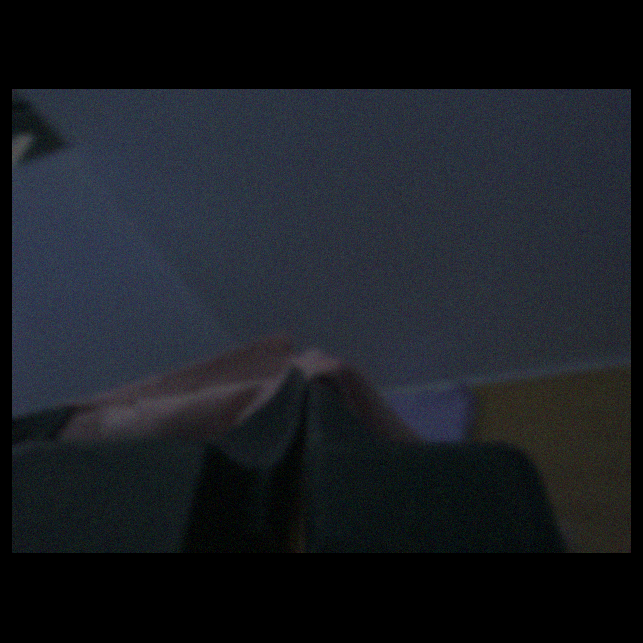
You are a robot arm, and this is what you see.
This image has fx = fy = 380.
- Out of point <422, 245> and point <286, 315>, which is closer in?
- point <422, 245>
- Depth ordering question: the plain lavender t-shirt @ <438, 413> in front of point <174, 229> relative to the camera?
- yes
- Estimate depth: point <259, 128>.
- 70.3 centimeters
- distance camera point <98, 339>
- 83.2 centimeters
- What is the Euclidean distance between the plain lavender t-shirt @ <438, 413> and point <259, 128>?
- 68.1 centimeters
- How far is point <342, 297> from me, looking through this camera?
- 89.9 centimeters
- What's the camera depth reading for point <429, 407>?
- 86.3 centimeters
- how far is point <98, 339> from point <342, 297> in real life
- 55.0 centimeters
